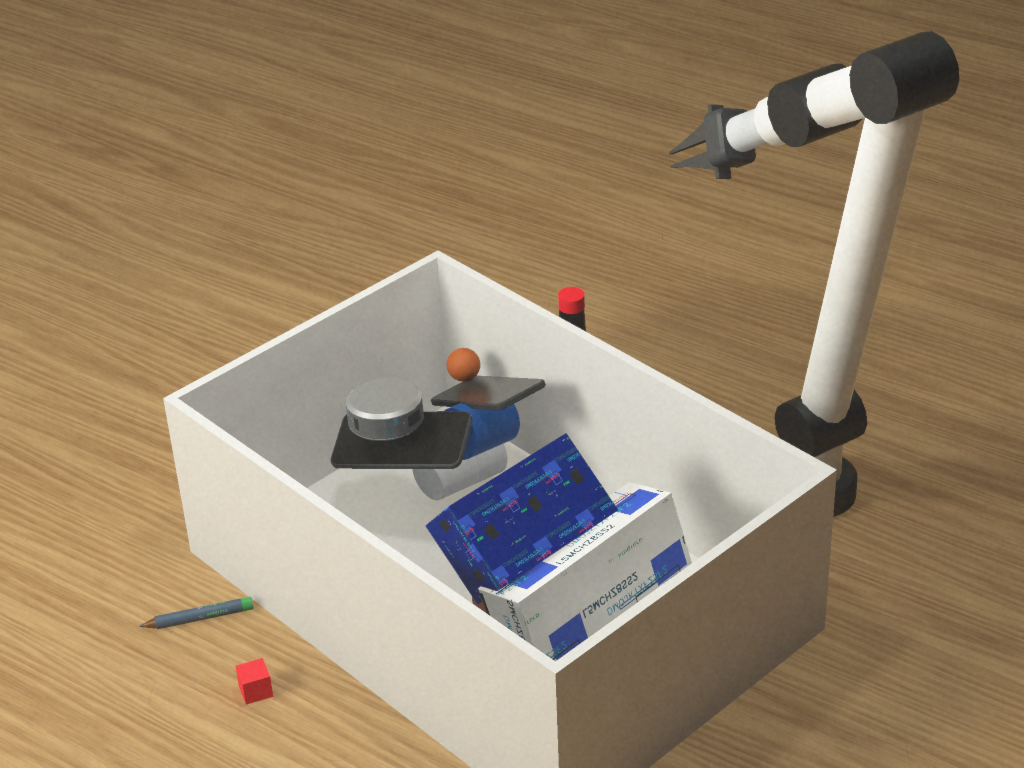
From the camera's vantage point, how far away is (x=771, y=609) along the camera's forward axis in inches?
79.86

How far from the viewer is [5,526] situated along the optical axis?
2323 mm

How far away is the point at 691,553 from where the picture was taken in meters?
2.234

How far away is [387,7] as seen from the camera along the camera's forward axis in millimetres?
3388

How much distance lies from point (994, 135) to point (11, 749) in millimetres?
1711

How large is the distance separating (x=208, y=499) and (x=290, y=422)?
0.159m

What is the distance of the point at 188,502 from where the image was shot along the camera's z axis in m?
2.217

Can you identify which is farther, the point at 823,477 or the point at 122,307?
the point at 122,307

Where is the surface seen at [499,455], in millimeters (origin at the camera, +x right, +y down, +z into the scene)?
(-15, 83, 2314)

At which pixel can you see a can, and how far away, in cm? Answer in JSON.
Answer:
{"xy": [384, 409], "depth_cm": 218.2}

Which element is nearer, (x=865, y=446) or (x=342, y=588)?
(x=342, y=588)

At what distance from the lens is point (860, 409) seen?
2.228 metres

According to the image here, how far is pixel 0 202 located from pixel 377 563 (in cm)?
123.3

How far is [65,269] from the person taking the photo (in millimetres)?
2764

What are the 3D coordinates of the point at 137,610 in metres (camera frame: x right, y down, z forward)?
(-0.414, 0.251, 2.199)

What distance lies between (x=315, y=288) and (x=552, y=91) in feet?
2.069

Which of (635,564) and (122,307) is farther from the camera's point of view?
(122,307)

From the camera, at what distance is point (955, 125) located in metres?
2.990

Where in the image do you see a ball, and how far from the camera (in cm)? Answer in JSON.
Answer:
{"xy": [463, 364], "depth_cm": 230.9}
